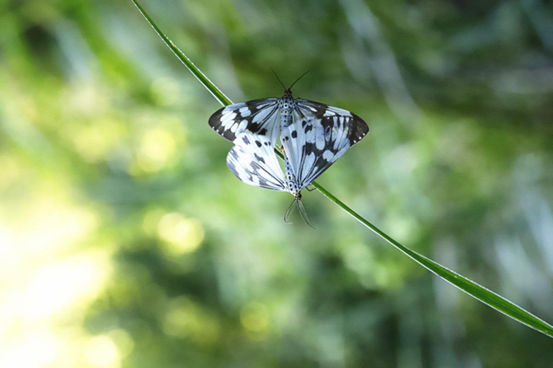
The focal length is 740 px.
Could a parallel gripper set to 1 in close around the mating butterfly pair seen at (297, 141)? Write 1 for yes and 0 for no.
0
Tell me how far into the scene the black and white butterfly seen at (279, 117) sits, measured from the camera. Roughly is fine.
9 in
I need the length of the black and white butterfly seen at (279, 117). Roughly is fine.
2 in
